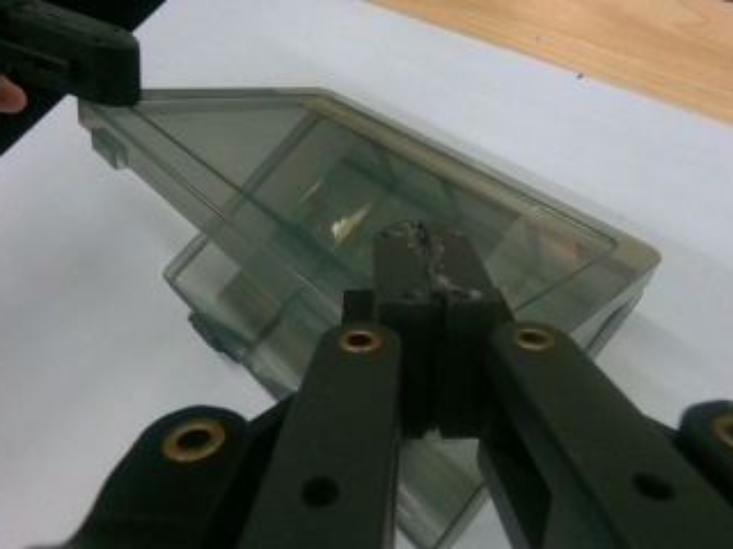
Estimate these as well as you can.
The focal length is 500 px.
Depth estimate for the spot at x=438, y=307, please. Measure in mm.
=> 86 millimeters
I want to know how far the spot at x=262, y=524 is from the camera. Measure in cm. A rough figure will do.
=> 5 centimeters
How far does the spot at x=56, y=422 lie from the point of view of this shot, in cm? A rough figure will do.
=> 31 centimeters
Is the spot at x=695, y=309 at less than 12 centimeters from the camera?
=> no
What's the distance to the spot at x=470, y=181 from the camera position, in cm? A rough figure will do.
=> 24 centimeters
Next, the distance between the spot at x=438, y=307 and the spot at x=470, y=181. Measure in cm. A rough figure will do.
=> 17 centimeters
